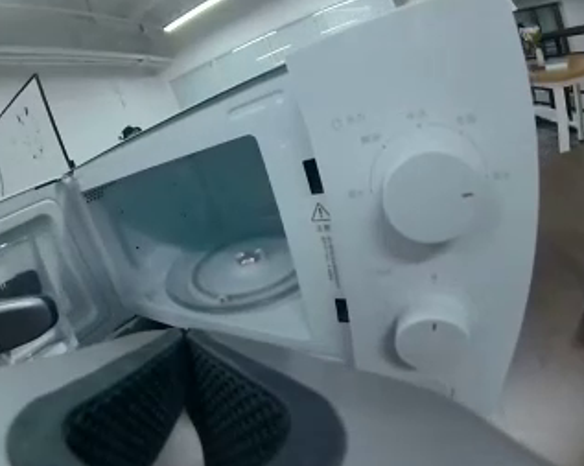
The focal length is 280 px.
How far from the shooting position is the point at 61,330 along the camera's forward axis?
0.913 feet

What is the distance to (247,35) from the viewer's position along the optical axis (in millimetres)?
4272

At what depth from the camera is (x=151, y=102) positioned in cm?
425.6

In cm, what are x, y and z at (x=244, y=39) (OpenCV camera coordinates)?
(-63.9, -347.2, 431.3)

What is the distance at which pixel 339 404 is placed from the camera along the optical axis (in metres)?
0.068

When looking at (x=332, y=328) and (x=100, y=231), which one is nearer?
(x=332, y=328)

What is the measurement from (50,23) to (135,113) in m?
2.013

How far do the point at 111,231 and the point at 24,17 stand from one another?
4224 millimetres

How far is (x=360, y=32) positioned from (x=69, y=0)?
16.279ft

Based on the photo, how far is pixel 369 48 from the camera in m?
0.104

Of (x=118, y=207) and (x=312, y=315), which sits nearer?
(x=312, y=315)

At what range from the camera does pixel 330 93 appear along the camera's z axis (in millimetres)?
120

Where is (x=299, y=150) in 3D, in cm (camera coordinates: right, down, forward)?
(0.6, -5.0, 17.1)

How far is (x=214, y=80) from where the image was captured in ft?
15.341

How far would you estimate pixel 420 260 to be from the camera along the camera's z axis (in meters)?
0.141

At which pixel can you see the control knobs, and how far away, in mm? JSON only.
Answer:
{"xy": [433, 192], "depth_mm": 112}

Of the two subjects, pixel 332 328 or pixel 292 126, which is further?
pixel 332 328

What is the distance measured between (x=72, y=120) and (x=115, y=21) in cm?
175.2
